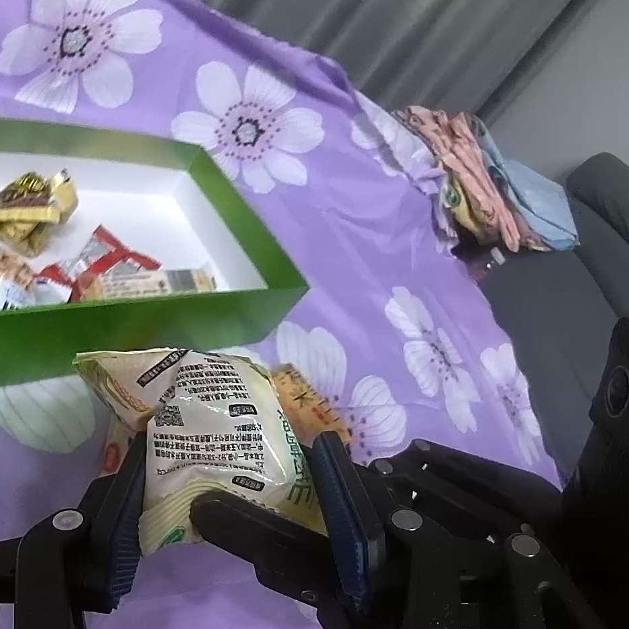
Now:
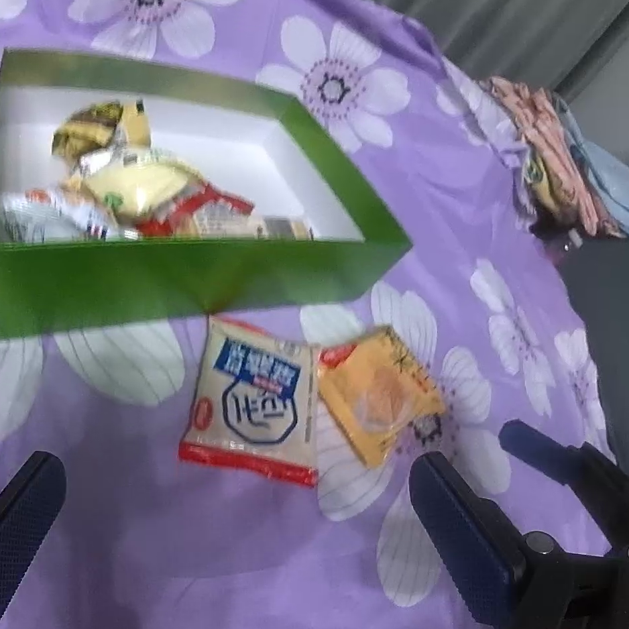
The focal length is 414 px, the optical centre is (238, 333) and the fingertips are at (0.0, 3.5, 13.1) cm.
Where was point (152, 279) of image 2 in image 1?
[64, 338]
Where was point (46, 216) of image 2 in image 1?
out of view
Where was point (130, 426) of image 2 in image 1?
[47, 472]
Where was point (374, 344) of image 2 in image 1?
[275, 383]
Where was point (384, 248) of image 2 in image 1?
[284, 292]
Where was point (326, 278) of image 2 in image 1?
[230, 324]
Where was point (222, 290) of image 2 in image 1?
[129, 342]
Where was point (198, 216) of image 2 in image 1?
[104, 276]
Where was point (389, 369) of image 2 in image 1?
[290, 405]
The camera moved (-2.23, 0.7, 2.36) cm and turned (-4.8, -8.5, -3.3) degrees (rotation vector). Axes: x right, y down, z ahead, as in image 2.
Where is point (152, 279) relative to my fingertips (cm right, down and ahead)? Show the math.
Match in image 1: (64, 338)
Lens distortion: too large to triangulate
Depth ≈ 19.2 cm
Right of the camera = (x - centre x) · depth / focal length = (152 - 238) · 19.2 / 414 = -4.0 cm
Down from the camera = (y - centre y) · depth / focal length = (279 - 333) · 19.2 / 414 = -2.5 cm
Offset = (right, down, depth) - fingertips = (-4.0, -2.5, 19.2) - (0.0, 3.5, 13.1) = (-4.0, -6.0, 6.1) cm
Is that point where the fingertips would close? no
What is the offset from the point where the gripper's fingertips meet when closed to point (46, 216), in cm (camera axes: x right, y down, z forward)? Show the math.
Match in image 1: out of view, so can't triangulate
Depth ≈ 17.8 cm
Right of the camera ≈ -9.3 cm
Down from the camera ≈ -5.6 cm
Offset = (right, down, depth) - fingertips = (-9.3, -5.6, 17.8) - (0.0, 3.5, 13.1) = (-9.3, -9.1, 4.7) cm
Is that point where the fingertips would close? no
